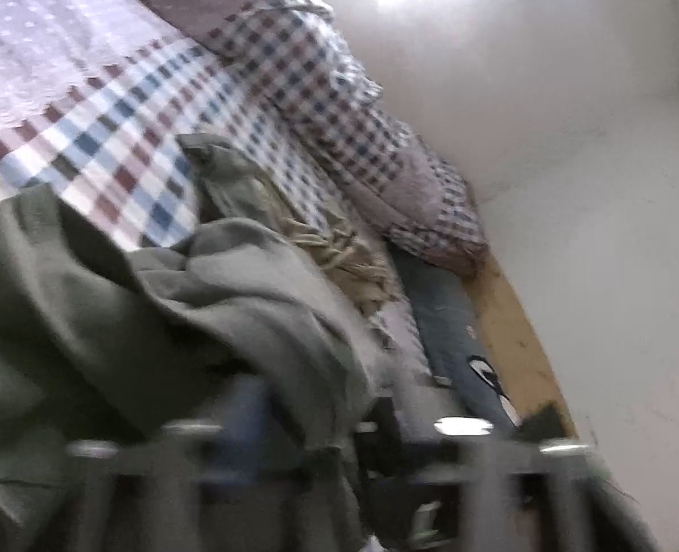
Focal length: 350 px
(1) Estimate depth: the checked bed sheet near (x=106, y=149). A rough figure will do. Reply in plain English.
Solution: Approximately 25 centimeters.
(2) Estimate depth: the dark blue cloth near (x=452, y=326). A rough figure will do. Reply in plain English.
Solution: Approximately 115 centimeters.
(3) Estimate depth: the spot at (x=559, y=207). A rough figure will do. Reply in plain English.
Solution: Approximately 147 centimeters.
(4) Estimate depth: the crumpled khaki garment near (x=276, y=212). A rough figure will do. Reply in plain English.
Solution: Approximately 49 centimeters.
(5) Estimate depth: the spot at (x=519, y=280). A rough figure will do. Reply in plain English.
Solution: Approximately 140 centimeters.
